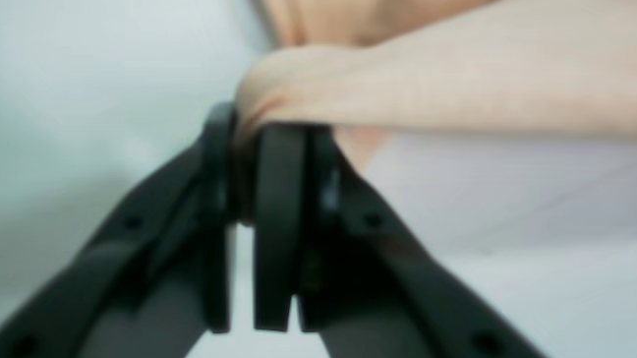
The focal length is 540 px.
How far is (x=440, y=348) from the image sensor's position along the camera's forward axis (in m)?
0.064

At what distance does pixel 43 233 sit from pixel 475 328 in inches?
11.07

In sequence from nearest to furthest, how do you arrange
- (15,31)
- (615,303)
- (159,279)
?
(159,279) < (615,303) < (15,31)

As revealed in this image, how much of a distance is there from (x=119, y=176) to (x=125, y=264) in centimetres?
23.4

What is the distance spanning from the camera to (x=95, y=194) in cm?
29.0

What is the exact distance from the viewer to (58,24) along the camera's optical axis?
1.066 ft

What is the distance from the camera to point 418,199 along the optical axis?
0.881 feet

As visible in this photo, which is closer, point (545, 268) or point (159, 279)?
point (159, 279)

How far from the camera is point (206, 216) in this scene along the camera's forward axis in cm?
8.9

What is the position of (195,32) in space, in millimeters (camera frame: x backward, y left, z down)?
(-305, 73, -86)

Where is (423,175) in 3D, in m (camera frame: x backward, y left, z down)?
(-0.271, -0.050, -0.002)

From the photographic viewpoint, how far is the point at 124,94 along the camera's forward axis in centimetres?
30.4

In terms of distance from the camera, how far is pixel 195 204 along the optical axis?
0.089m

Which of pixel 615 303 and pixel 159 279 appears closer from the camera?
pixel 159 279

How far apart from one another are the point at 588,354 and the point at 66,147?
0.930 feet

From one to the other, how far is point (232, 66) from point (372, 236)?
23.0cm

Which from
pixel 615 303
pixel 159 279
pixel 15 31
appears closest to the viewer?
pixel 159 279

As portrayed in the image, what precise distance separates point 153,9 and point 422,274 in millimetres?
290

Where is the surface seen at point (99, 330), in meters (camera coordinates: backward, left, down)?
(-0.064, 0.027, 0.019)

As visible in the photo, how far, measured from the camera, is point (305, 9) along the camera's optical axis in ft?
0.936

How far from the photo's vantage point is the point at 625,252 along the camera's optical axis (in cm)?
24.4

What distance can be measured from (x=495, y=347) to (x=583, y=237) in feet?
0.674
